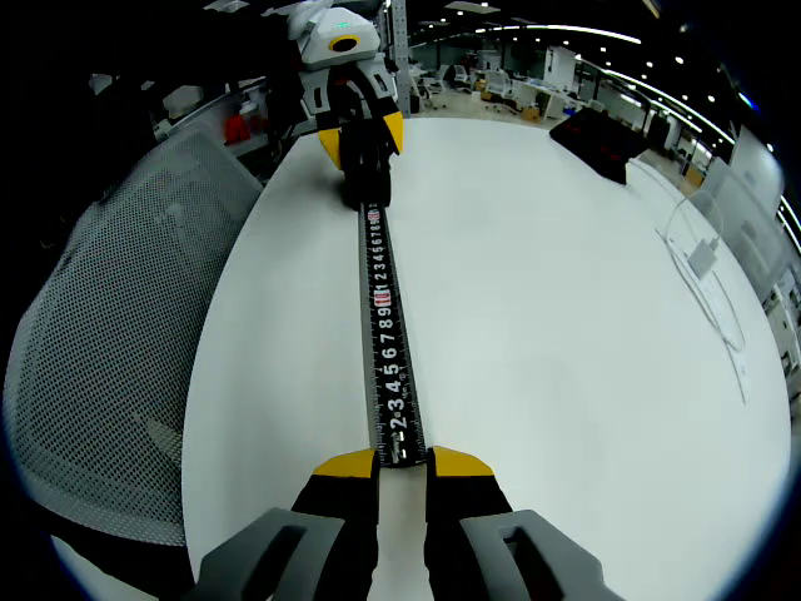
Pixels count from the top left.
**Question:** Please work out how wide the black tape measure located at (398, 441) is. (in cm) Number only.
**Answer:** 2.4

**Question:** Work out how far the black tape measure located at (398, 441) is from the camera's viewpoint. (in cm) Number only.
**Answer:** 12.2

